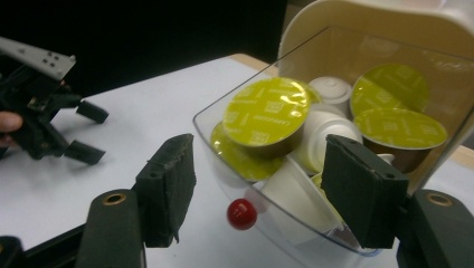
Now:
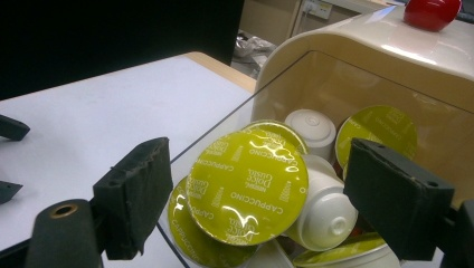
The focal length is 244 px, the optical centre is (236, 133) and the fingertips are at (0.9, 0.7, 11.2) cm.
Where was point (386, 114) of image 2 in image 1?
[395, 71]
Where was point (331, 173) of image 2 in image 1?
[339, 114]
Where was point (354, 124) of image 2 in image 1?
[366, 81]
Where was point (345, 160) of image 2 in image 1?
[359, 112]
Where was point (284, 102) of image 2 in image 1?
[307, 72]
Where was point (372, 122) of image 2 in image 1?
[383, 78]
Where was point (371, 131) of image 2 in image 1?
[382, 86]
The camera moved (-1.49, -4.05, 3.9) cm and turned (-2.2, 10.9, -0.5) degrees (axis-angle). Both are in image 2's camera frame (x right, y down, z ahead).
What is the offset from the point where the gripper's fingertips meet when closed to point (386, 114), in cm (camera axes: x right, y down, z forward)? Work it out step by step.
Same point in image 1: (395, 71)
Lens distortion: small
With the camera's turn undone = (395, 71) rotated by (2.2, -10.9, 0.5) degrees = (337, 68)
Parallax in x = 337 - 386 = -49 px
Pixels from centre = 337 - 236 = 101 px
Depth = (focal length * move right - pixels from centre * move ahead) / parallax = (244 * (-1.49) - 101 * 3.9) / (-49) = (-363.56 - 393.9) / (-49) = -757.46 / (-49) = 15.5 cm
Right of the camera = (x - centre x) * depth / focal length = (386 - 236) * 15.5 / 244 = 9.5 cm
Down from the camera = (y - centre y) * depth / focal length = (114 - 133) * 15.5 / 244 = -1.2 cm
Offset = (right, down, depth) - fingertips = (9.5, -1.2, 15.5) - (0.9, 0.7, 11.2) = (8.6, -1.9, 4.3) cm
Is that point where the fingertips would close? no
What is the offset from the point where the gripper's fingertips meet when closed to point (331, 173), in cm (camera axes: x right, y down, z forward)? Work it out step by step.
Same point in image 1: (339, 114)
Lens distortion: small
With the camera's turn undone = (339, 114) rotated by (2.2, -10.9, 0.5) degrees = (288, 107)
Parallax in y = 107 - 173 = -66 px
Pixels from centre = 107 - 133 = -26 px
Depth = (focal length * move down - pixels from centre * move ahead) / parallax = (244 * (-4.05) - (-26) * 3.9) / (-66) = (-988.2 - (-101.4)) / (-66) = -886.8 / (-66) = 13.4 cm
Right of the camera = (x - centre x) * depth / focal length = (331 - 236) * 13.4 / 244 = 5.2 cm
Down from the camera = (y - centre y) * depth / focal length = (173 - 133) * 13.4 / 244 = 2.2 cm
Offset = (right, down, depth) - fingertips = (5.2, 2.2, 13.4) - (0.9, 0.7, 11.2) = (4.3, 1.5, 2.2) cm
Is that point where the fingertips would close? no
